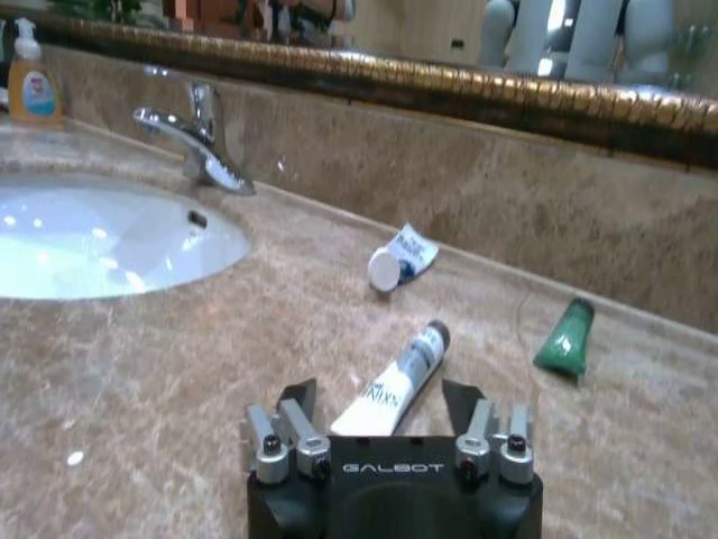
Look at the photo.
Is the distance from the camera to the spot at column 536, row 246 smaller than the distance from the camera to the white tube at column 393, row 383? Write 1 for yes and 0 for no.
0
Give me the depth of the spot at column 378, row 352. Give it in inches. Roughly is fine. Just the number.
11
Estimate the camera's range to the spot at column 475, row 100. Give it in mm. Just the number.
463
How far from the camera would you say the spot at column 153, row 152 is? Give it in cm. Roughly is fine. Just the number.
73
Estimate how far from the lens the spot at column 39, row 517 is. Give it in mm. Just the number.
144
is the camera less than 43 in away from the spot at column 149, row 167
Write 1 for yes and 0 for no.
1
